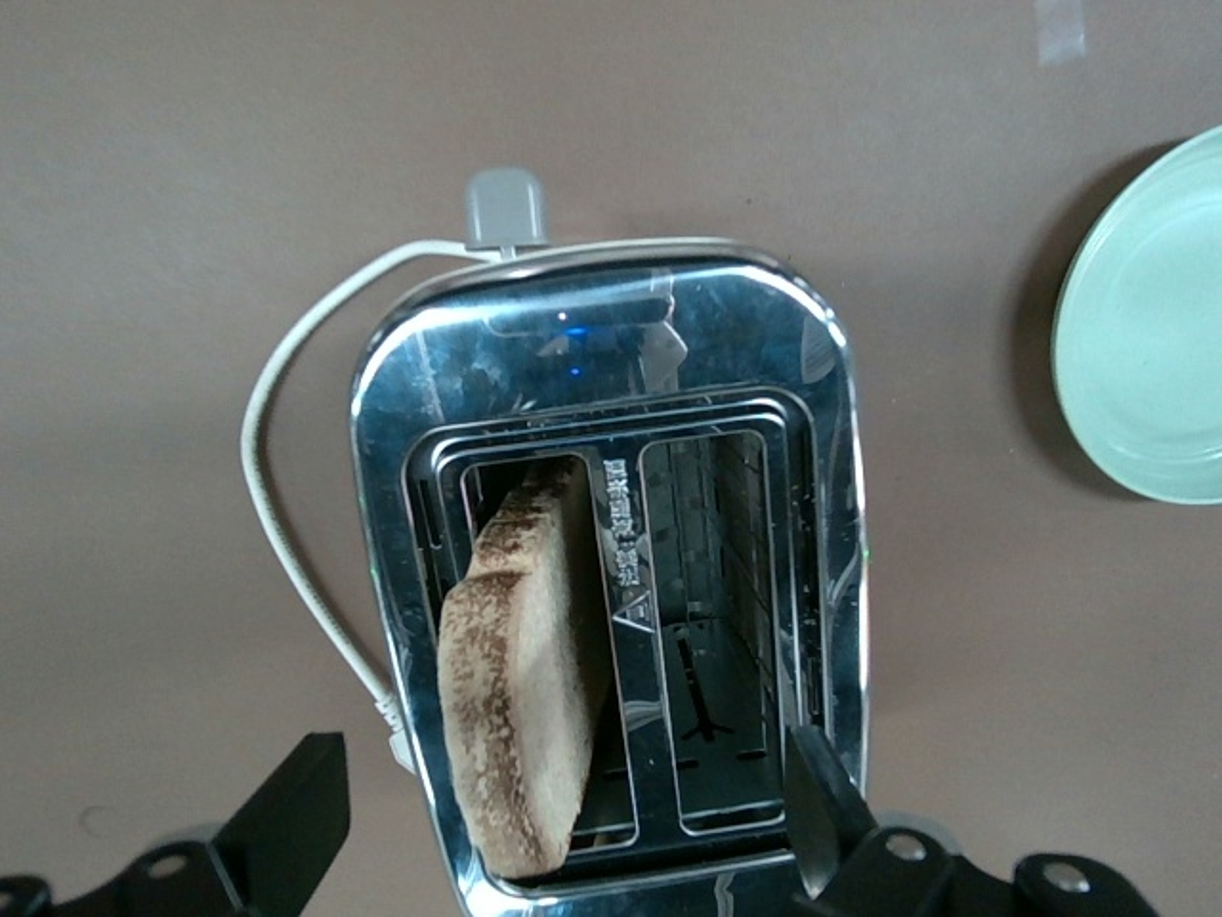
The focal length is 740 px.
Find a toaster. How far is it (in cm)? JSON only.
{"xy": [680, 363], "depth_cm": 20.3}
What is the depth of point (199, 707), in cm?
41.8
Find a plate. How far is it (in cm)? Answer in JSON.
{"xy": [1138, 314], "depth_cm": 39.0}
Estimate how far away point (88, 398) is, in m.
0.369
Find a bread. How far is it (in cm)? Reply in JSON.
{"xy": [524, 654], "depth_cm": 19.4}
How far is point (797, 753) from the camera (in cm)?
13.8
